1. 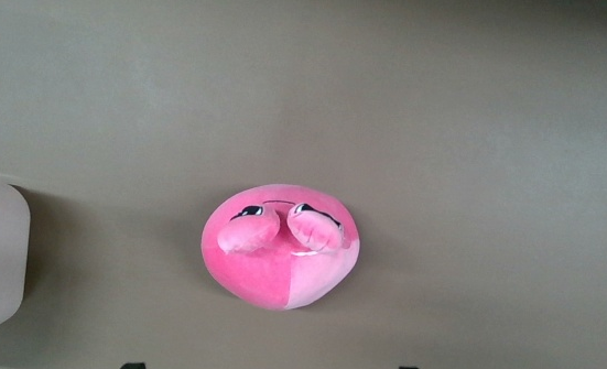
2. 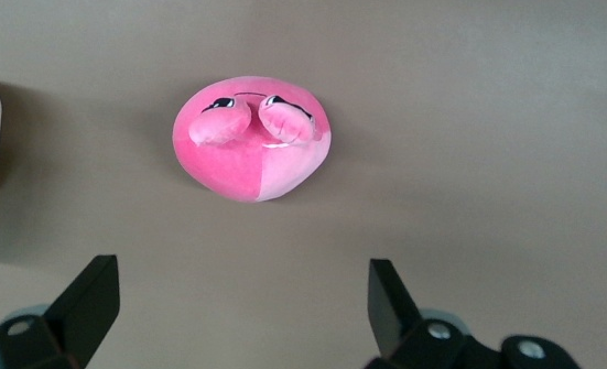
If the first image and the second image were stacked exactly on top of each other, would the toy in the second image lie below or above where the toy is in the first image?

above

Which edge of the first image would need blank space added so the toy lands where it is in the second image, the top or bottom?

bottom

